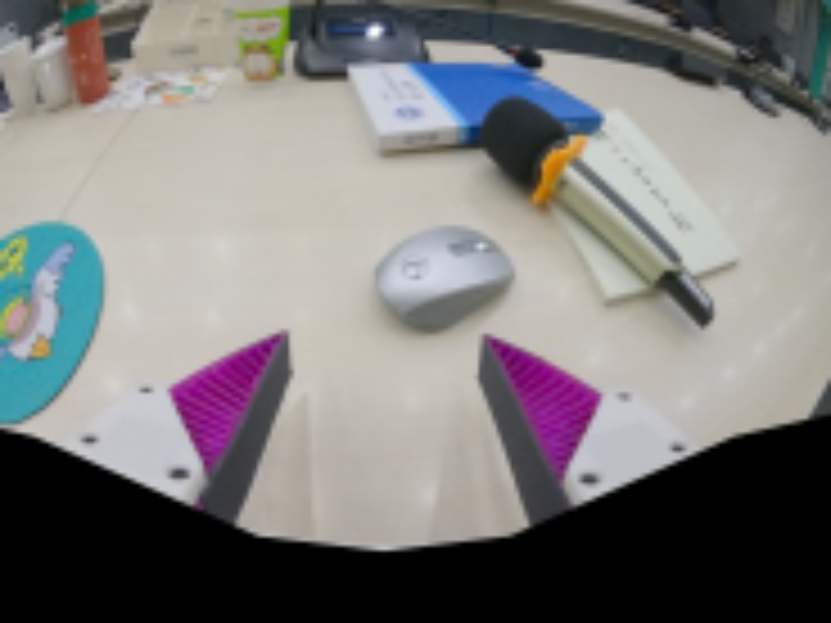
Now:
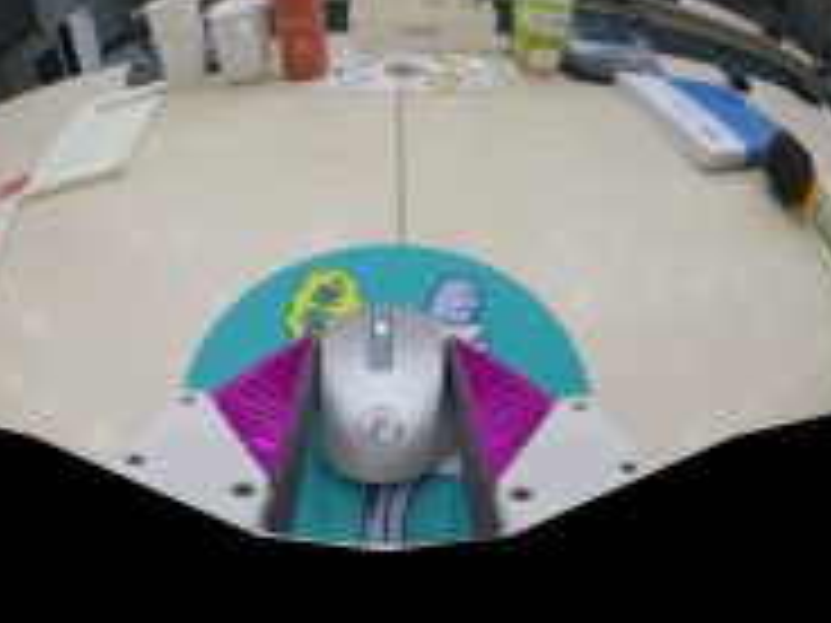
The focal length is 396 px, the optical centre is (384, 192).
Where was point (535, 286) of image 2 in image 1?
[108, 254]
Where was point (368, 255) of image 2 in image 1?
[39, 229]
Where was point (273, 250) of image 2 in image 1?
[8, 227]
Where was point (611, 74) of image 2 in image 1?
[344, 69]
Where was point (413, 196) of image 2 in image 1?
[84, 190]
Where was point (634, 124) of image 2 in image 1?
[331, 115]
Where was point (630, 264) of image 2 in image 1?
[193, 243]
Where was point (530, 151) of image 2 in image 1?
[190, 150]
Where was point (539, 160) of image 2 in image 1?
[189, 157]
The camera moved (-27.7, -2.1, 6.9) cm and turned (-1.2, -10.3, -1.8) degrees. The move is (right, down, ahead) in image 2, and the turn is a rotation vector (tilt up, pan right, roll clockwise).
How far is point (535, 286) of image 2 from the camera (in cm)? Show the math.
Same point in image 1: (108, 254)
Lens distortion: too large to triangulate
Depth by eye ≈ 23.6 cm
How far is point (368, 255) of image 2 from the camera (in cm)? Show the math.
Same point in image 1: (39, 229)
Lens distortion: too large to triangulate
Depth by eye ≈ 26.0 cm
